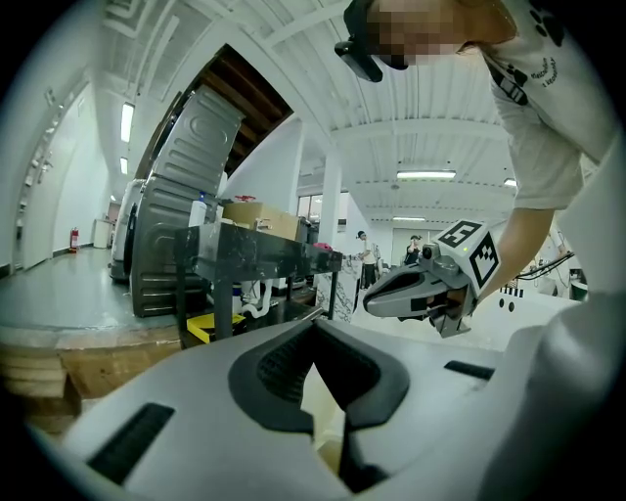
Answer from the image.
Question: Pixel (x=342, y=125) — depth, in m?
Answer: 2.045 metres.

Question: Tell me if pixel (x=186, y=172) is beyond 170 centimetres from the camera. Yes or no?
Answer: No.

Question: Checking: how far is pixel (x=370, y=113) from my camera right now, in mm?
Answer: 1713 millimetres.

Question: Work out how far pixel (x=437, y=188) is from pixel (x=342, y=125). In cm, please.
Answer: 309.5 centimetres.

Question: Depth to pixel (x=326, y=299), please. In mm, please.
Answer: 1759 millimetres.

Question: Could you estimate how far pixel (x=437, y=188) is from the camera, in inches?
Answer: 124.5 inches.

